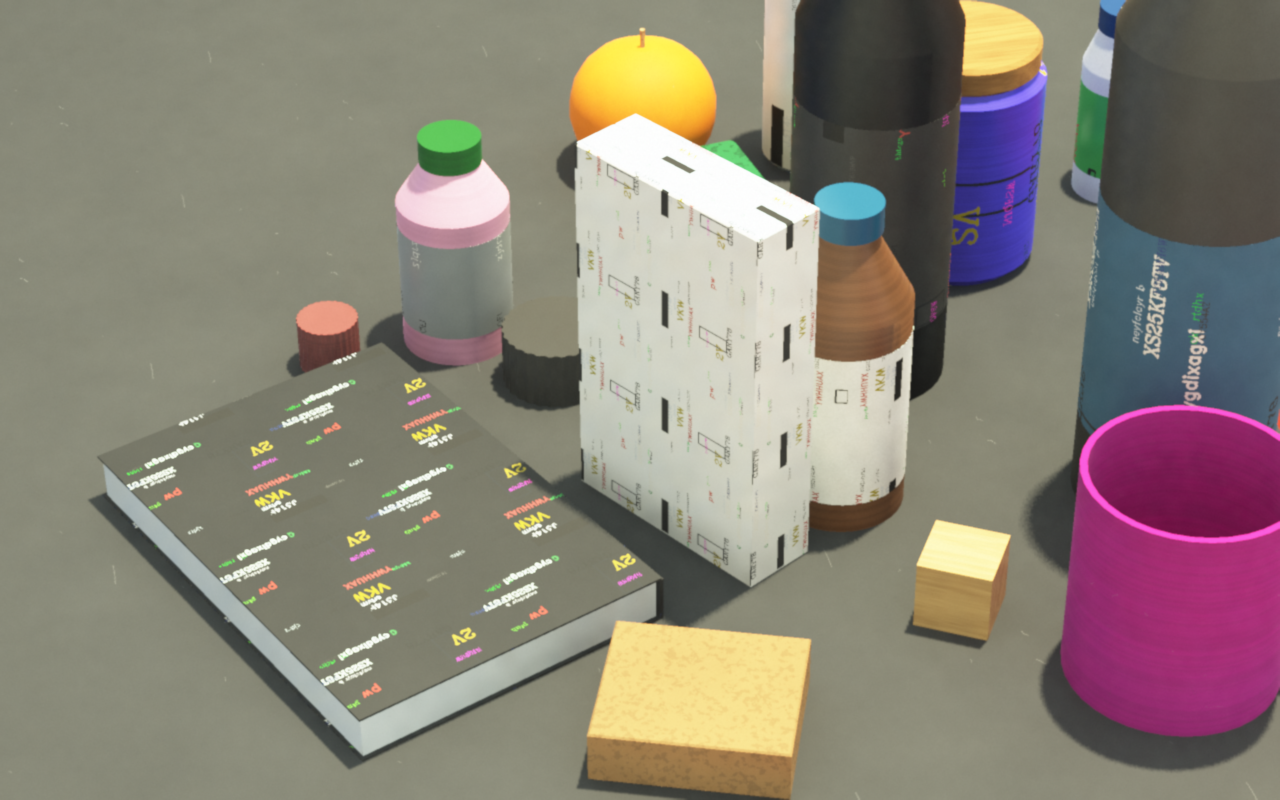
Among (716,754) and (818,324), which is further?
(818,324)

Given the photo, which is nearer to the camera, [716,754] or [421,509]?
[716,754]

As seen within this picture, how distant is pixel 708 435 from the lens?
1.242 m

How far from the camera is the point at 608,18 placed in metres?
1.693

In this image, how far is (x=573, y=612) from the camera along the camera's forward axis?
3.997ft

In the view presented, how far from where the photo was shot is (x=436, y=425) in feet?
4.354

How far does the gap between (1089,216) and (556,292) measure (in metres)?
0.283

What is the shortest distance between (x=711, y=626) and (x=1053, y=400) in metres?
0.233

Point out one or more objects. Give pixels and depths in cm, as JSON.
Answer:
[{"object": "book", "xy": [378, 546], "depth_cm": 125.5}]

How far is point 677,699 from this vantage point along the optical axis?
3.840 ft

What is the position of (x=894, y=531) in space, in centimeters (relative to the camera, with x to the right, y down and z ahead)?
(11.3, 5.8, 129.8)

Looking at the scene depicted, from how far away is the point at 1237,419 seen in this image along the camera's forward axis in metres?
1.196

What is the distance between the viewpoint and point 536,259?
1482 millimetres

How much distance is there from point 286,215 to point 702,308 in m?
0.379

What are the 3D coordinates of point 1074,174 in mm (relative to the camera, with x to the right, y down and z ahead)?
(228, -118, 1531)

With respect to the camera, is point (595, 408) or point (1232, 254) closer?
point (1232, 254)

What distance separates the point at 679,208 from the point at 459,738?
23.4cm

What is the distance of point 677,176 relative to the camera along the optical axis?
120.3 cm
